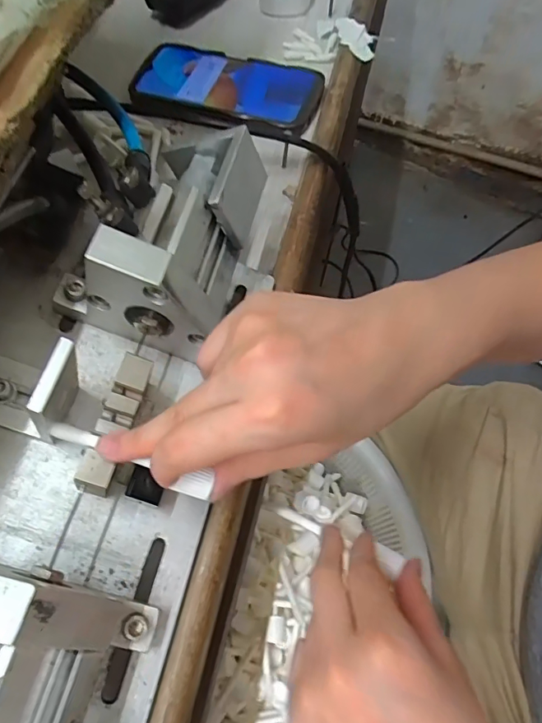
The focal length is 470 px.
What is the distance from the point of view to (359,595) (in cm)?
20.0

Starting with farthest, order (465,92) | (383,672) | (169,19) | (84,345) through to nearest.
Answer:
1. (465,92)
2. (169,19)
3. (84,345)
4. (383,672)

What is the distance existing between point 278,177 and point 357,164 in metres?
1.273

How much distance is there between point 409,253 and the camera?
1498mm

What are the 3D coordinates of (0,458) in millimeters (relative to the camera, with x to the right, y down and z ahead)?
(-139, 50, 230)

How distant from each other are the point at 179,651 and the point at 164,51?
0.510m

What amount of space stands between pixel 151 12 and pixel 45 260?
0.378 metres

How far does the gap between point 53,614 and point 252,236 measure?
292 mm

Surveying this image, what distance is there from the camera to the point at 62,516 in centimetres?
23.0

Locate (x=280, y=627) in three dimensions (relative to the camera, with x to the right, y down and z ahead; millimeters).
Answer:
(7, 233, 393)

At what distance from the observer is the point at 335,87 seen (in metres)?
0.452

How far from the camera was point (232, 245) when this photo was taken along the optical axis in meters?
0.283

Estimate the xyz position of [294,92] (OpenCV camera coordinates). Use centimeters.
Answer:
(1.9, -23.9, 44.3)

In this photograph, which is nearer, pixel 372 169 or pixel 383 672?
pixel 383 672

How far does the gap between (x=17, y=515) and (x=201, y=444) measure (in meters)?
0.120

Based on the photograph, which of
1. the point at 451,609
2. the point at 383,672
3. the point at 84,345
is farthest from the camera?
the point at 451,609

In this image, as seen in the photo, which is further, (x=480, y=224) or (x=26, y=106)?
(x=480, y=224)

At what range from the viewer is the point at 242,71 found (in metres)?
0.454

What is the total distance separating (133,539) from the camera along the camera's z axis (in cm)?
23.7

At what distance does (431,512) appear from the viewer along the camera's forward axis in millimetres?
427

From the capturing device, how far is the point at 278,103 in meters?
0.435

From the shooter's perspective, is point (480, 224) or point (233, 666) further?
point (480, 224)

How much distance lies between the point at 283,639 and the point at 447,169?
1461 millimetres
